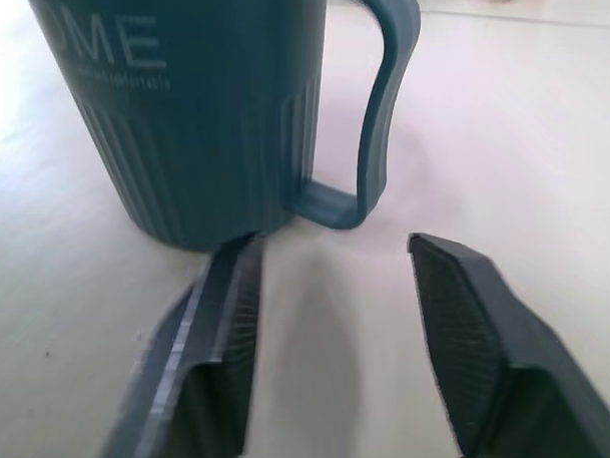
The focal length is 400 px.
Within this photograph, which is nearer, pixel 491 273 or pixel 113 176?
pixel 491 273

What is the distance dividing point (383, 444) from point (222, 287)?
0.059m

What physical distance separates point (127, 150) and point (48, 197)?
0.070 metres

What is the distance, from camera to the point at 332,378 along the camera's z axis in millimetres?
106

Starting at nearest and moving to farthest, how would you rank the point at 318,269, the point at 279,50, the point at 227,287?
the point at 227,287 → the point at 279,50 → the point at 318,269

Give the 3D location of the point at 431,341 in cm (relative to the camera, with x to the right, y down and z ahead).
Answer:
(2.8, 2.5, 8.7)

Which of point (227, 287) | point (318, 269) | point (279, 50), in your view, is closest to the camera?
point (227, 287)

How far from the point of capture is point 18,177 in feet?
0.527

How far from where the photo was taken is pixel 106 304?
0.403ft

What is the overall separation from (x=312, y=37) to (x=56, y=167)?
0.417ft

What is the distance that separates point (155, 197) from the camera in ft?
0.389

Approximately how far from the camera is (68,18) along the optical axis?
0.082 metres

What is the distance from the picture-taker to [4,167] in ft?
0.540

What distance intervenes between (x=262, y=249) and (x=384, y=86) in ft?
0.171

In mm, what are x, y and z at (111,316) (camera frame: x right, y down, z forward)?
(-60, 27, 120)

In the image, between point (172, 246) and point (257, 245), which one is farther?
point (172, 246)

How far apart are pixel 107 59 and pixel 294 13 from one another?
0.044 metres

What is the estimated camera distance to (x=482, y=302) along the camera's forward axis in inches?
2.60

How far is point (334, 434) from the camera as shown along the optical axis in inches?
3.79

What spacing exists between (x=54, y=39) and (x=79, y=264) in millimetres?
73

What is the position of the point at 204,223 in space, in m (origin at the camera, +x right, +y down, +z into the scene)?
(-0.032, -0.002, 0.125)

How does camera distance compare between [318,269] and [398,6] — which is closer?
[398,6]

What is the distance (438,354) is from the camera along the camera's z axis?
8.2 centimetres
